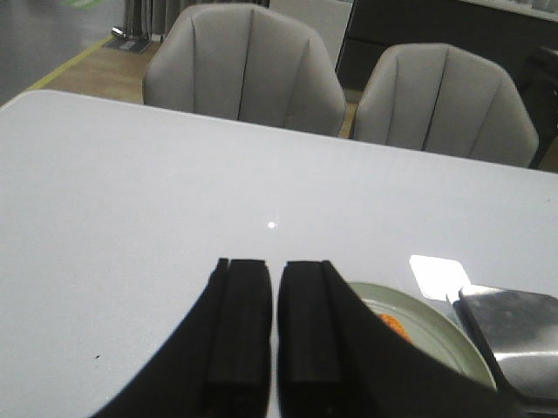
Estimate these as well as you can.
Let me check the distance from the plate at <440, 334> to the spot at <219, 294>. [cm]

~42.2 centimetres

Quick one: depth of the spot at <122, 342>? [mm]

~393 millimetres

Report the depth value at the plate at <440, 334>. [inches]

~17.8 inches

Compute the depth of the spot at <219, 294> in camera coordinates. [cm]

~9.5 centimetres

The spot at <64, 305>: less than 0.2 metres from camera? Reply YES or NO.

NO

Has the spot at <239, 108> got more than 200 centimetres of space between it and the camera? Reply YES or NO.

NO

